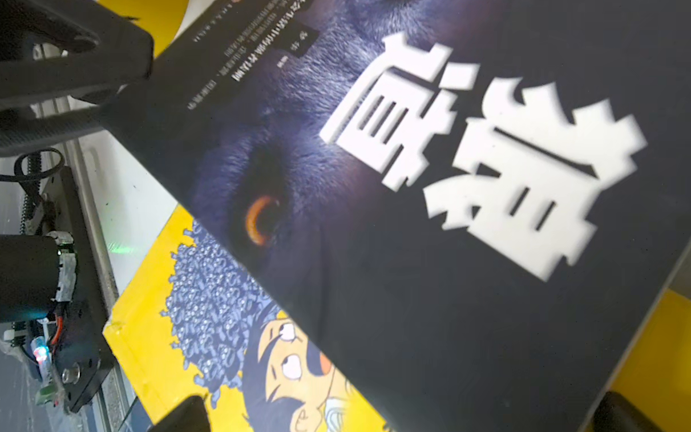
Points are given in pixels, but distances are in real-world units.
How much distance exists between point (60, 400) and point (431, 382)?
35.2 centimetres

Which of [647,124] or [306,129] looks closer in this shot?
[647,124]

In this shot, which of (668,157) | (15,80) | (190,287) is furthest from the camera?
(190,287)

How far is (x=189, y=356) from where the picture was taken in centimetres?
17.4

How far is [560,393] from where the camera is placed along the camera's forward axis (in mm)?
85

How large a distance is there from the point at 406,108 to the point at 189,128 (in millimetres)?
104

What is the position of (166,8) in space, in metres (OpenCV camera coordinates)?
(-0.127, -0.141, 0.292)

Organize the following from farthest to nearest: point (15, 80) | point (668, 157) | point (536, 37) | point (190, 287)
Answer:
point (190, 287), point (15, 80), point (536, 37), point (668, 157)

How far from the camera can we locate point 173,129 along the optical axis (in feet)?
0.609

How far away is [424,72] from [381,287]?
0.072m

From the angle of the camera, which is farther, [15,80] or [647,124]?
[15,80]

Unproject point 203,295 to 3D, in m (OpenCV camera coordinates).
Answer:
(-0.060, 0.032, 0.177)

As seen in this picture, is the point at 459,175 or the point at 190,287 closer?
the point at 459,175

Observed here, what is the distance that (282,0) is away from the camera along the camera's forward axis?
0.189m

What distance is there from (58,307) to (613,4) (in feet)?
1.353

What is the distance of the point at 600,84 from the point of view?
100mm

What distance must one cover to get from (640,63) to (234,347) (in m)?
0.166

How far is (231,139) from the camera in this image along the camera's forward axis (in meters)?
0.168

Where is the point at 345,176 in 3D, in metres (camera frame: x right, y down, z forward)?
(0.001, -0.013, 0.135)

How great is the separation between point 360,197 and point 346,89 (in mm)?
45

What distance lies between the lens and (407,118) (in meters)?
0.130

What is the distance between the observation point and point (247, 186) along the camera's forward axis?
0.509 feet

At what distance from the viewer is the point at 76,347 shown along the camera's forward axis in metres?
0.325
